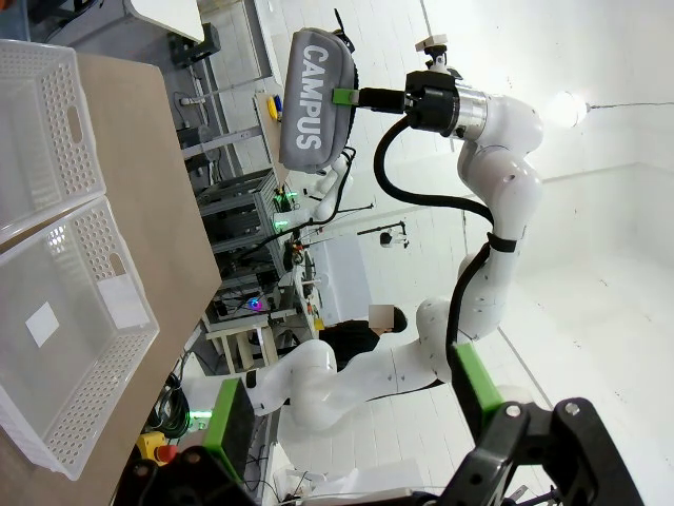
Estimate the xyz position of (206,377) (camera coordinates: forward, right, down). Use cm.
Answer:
(90.1, -33.1, 30.1)

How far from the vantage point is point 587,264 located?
161.32 inches

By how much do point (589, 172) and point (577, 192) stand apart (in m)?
0.293

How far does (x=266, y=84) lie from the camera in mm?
3417

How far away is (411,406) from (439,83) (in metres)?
3.000

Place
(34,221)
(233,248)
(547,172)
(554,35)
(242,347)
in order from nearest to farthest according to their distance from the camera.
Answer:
(34,221) → (233,248) → (242,347) → (554,35) → (547,172)

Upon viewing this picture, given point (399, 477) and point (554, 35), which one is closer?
point (399, 477)

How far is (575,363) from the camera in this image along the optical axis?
2838 millimetres

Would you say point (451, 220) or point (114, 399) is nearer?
point (114, 399)

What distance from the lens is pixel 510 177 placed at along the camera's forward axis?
504 mm

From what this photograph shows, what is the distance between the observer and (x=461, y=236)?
4074mm

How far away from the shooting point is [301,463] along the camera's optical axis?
2816mm

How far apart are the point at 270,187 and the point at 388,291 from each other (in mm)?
2139

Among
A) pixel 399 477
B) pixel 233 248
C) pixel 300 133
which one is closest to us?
pixel 300 133

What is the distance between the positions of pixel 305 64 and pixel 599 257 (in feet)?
16.268

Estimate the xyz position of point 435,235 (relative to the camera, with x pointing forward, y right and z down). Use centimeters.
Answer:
(406.9, 106.3, -25.3)

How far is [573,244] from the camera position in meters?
4.201

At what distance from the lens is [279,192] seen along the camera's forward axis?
9.499 feet

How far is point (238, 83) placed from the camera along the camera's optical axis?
342.5 centimetres

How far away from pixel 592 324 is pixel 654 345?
0.734 meters

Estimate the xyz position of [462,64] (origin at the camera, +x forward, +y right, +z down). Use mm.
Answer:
(3435, 1281, -1986)

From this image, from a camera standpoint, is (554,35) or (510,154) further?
(554,35)

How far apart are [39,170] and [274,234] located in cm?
212.0
